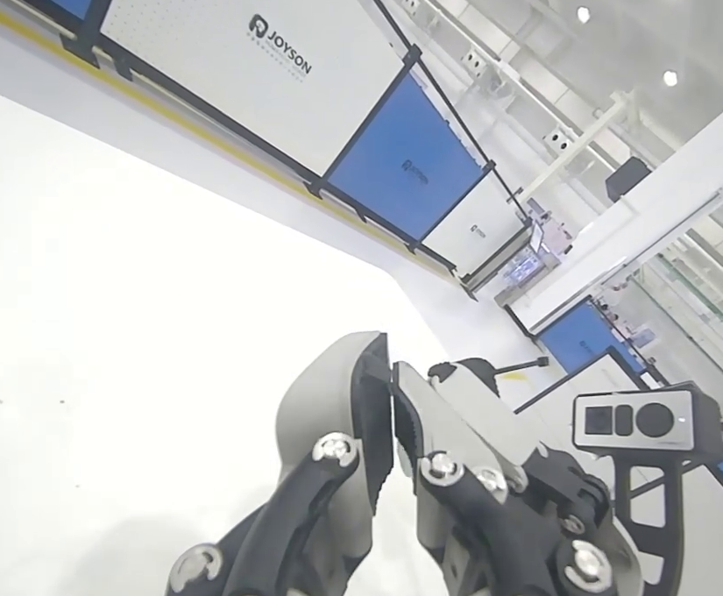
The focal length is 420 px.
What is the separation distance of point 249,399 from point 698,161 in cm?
403.0

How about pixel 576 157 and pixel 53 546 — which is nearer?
pixel 53 546

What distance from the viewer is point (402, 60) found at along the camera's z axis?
87.82 inches

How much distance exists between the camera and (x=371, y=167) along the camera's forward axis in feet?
8.647

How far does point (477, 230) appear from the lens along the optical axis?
3.561 metres

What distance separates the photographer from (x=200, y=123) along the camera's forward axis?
6.871 ft

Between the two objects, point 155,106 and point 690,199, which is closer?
point 155,106

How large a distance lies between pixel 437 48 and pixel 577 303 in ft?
14.976

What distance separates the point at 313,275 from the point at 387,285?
0.732 feet

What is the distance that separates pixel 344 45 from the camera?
2.059 m

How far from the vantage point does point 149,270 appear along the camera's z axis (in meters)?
0.338

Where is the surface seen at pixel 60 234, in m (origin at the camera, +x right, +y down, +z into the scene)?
(-0.209, -0.041, 0.302)

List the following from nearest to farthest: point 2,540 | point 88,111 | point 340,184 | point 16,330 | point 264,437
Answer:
point 2,540
point 16,330
point 264,437
point 88,111
point 340,184

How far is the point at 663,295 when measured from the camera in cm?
493.0

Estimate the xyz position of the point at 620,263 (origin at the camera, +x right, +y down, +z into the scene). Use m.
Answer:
(2.288, -0.298, 3.381)

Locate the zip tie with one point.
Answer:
(528, 366)

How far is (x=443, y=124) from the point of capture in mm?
2623

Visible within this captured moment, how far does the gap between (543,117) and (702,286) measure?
303.8 cm
